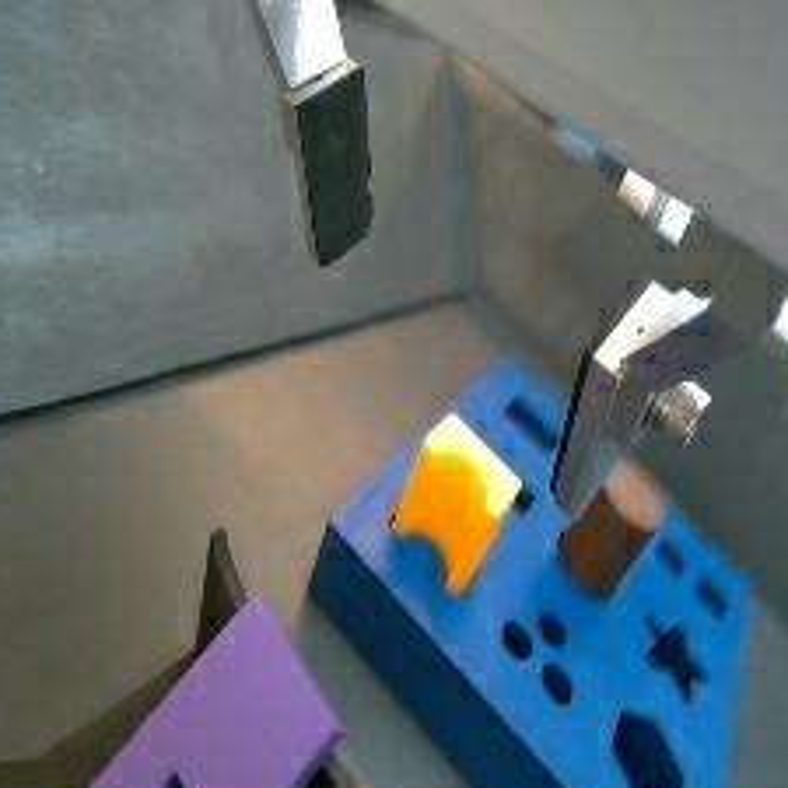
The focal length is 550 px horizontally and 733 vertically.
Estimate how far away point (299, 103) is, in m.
0.14
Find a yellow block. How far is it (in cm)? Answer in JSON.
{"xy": [460, 492], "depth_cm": 29.3}
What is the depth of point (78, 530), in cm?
29.0
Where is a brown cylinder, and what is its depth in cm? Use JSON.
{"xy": [607, 541], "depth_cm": 31.7}
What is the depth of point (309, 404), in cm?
41.4
